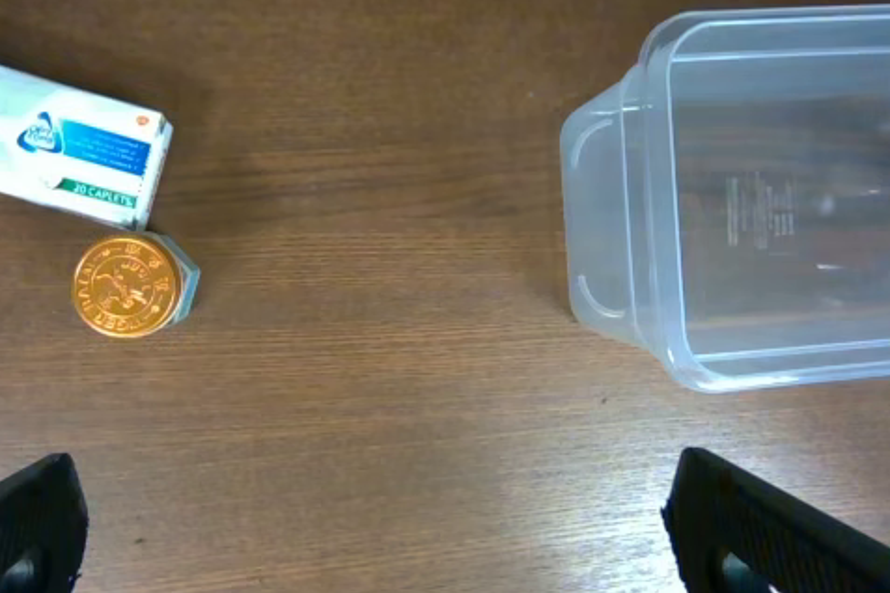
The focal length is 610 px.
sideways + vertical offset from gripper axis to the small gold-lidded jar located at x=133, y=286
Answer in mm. 93 left; 32 down
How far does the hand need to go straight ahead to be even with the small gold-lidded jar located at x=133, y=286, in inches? 5.1
